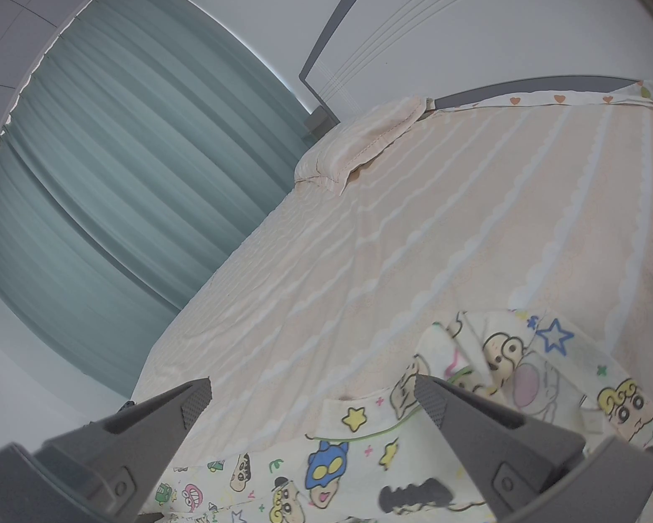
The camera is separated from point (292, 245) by 0.557 metres.
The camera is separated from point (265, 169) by 1.409 metres.
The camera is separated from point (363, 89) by 0.747 metres.
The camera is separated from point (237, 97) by 1.174 metres.
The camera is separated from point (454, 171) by 0.320 metres.
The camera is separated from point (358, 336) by 0.233 metres.
